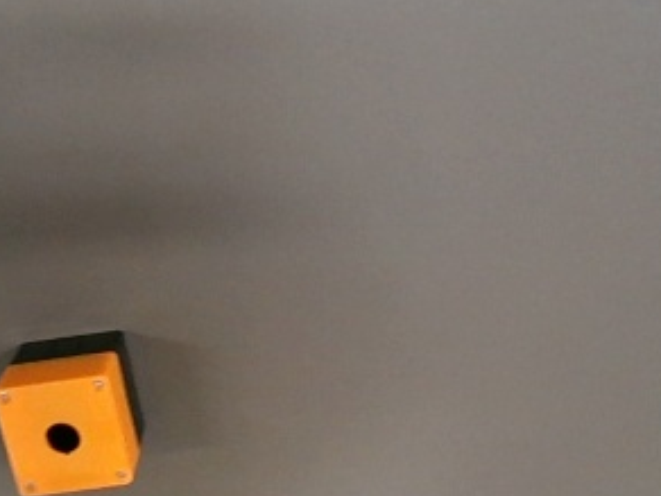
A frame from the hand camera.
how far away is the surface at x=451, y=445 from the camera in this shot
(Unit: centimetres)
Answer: 62.6 centimetres
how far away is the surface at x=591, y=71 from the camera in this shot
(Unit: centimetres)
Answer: 53.7 centimetres
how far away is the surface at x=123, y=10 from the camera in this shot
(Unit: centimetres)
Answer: 50.9 centimetres
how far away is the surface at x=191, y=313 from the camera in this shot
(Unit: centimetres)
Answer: 58.0 centimetres
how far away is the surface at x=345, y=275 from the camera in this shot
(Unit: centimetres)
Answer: 57.5 centimetres
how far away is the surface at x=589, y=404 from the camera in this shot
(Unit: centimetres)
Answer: 62.0 centimetres
